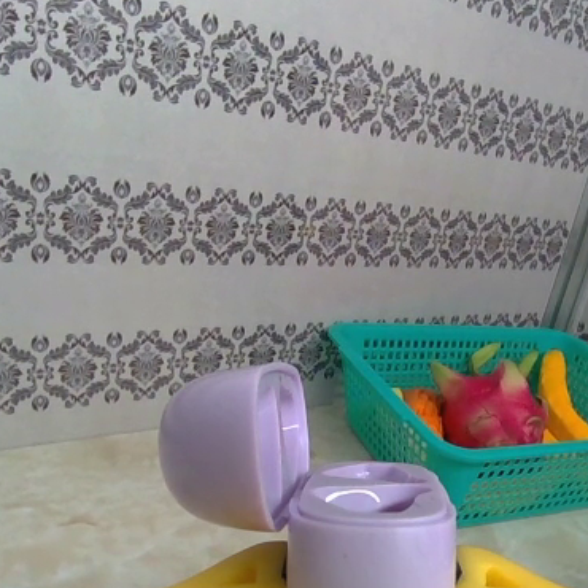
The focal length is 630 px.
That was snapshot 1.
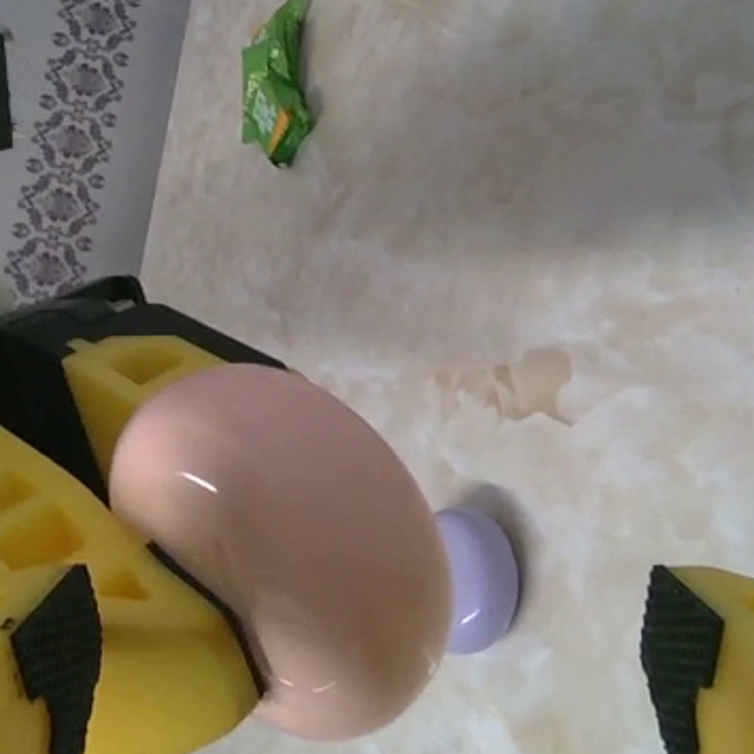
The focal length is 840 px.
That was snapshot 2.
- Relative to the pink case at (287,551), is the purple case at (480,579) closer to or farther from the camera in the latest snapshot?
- Farther.
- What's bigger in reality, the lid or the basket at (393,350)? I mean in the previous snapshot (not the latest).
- The basket.
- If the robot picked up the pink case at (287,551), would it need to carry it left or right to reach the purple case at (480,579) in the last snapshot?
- Right.
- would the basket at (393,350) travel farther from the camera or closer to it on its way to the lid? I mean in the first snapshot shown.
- Closer.
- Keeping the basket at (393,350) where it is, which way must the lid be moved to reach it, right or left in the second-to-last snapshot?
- Right.
